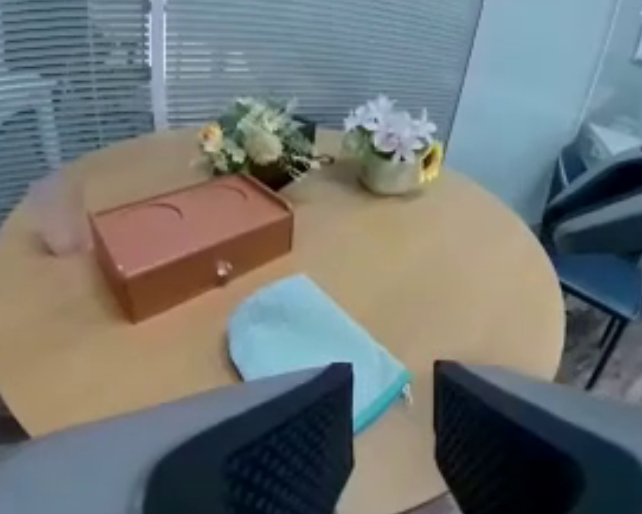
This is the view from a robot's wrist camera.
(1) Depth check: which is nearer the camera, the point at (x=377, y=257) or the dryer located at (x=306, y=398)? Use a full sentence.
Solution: I can't spot any dryer.
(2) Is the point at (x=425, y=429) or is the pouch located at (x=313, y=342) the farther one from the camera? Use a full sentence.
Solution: Given the point at (x=425, y=429) and the pouch located at (x=313, y=342), the farther one from the lens is the pouch located at (x=313, y=342).
